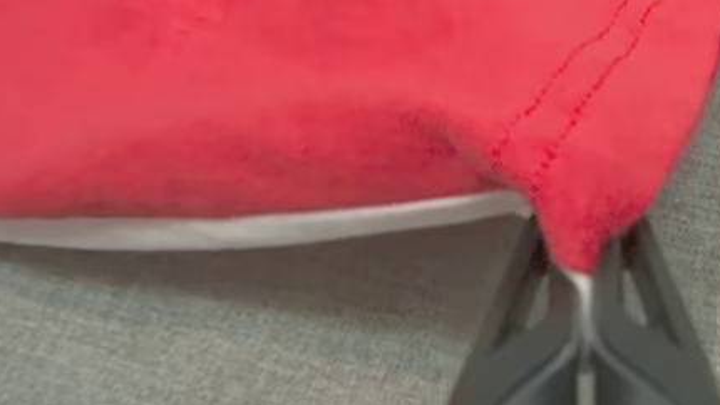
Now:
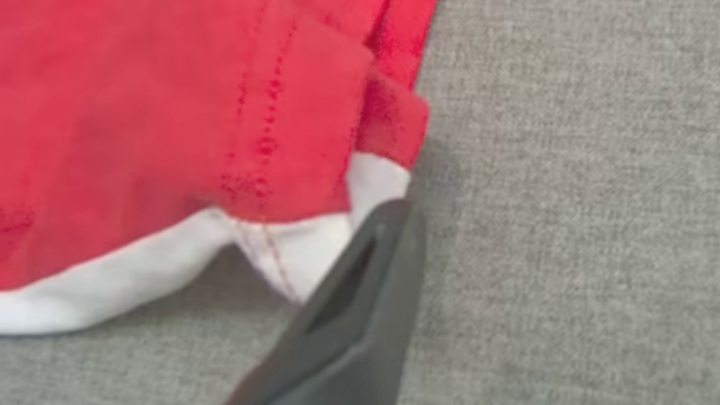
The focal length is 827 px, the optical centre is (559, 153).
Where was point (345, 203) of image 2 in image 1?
moved
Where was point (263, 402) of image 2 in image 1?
on the gripper
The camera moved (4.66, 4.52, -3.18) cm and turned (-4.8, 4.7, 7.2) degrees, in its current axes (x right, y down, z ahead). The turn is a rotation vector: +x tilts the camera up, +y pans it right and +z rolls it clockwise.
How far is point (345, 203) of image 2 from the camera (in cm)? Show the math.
Match in image 1: it moved, so can't triangulate
Estimated depth ≈ 11.1 cm
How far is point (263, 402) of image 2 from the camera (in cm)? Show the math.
Match in image 1: it moves with the camera, so can't triangulate
Estimated depth ≈ 7.5 cm
